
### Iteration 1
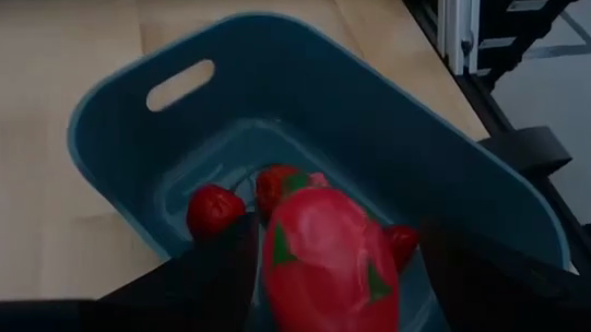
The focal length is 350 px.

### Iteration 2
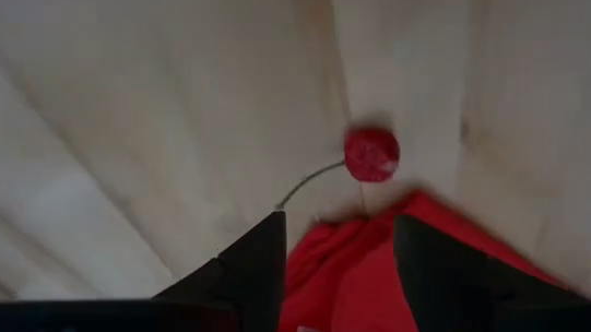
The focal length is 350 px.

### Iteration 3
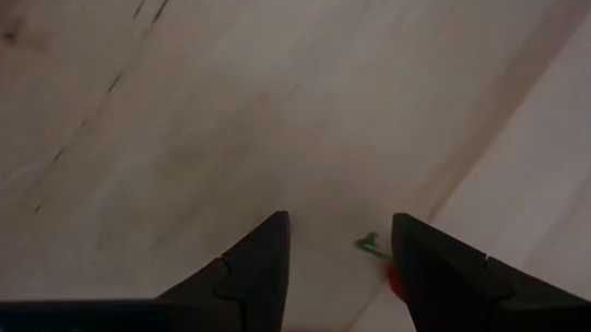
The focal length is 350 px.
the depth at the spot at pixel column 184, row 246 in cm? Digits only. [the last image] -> 10.8
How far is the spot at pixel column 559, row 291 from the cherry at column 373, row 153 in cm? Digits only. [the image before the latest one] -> 9.0
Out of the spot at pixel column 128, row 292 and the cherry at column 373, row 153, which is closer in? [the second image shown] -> cherry at column 373, row 153
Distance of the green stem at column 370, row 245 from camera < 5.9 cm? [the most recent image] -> No.
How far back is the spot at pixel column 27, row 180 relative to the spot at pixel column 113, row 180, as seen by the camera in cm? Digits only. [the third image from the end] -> 3.4
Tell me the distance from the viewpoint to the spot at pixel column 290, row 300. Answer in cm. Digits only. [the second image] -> 22.3
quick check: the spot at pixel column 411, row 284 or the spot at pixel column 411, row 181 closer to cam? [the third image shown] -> spot at pixel column 411, row 284
